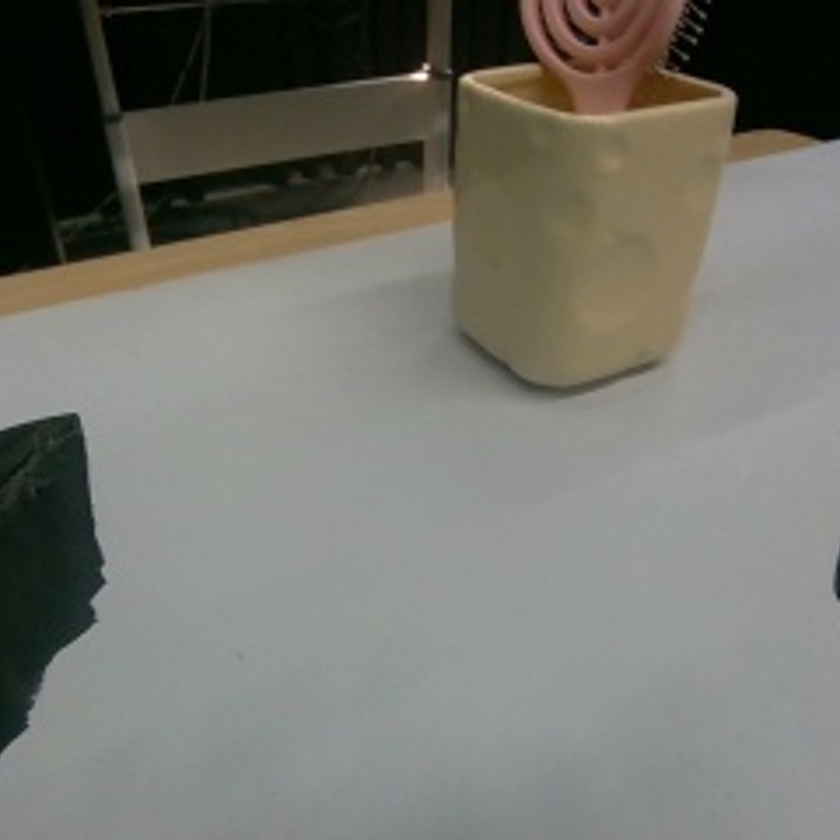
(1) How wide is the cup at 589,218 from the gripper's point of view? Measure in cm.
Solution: Something like 9.8 cm.
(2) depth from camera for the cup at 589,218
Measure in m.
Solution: Looks like 0.265 m.
